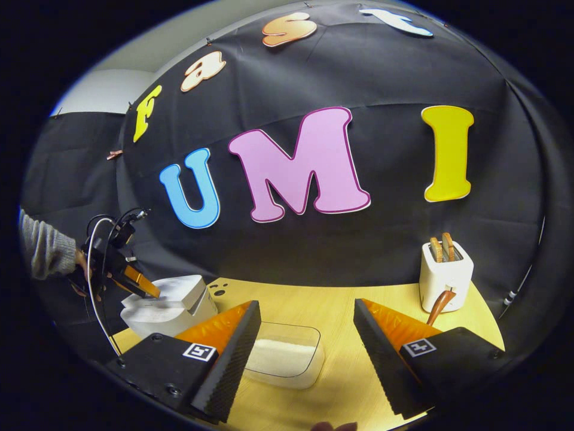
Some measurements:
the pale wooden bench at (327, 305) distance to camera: 55 centimetres.
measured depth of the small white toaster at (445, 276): 30 centimetres.
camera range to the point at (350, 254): 56 centimetres.
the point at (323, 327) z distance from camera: 44 centimetres.
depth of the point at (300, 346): 36 centimetres.
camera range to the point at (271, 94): 44 centimetres.
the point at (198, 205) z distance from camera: 66 centimetres.
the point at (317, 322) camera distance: 47 centimetres.
